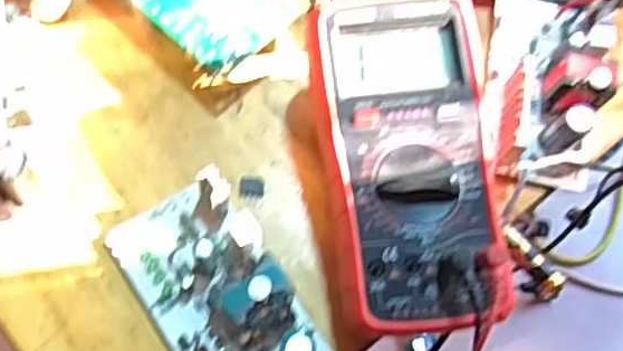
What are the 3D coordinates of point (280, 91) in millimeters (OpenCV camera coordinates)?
(-20, -53, 446)

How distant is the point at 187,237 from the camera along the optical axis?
394 mm

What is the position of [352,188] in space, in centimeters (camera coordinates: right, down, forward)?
(2.1, 0.7, 36.8)

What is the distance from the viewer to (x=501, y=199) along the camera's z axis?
0.425 m

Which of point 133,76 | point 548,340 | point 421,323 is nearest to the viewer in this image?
point 421,323

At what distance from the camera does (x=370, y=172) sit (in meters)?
0.371

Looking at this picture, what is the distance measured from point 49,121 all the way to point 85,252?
3.37 inches

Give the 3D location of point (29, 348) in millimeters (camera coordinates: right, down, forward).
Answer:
(-155, 95, 367)

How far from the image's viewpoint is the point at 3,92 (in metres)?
0.411

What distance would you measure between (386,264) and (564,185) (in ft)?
0.448

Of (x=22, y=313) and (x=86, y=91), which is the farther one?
(x=86, y=91)

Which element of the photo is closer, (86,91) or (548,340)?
(86,91)

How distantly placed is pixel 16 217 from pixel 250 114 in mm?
153

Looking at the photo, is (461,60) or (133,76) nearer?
(461,60)

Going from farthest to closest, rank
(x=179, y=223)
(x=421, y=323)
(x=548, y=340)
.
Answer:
(x=548, y=340)
(x=179, y=223)
(x=421, y=323)

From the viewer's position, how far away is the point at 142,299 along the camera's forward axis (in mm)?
378

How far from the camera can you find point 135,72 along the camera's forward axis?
444 mm

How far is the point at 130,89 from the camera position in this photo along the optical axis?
438mm

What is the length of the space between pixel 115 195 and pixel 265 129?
0.328ft

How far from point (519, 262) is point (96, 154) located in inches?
10.05

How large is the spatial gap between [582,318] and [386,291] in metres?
0.701

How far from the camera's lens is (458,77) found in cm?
38.8

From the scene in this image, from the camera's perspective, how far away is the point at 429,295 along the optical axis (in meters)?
0.360
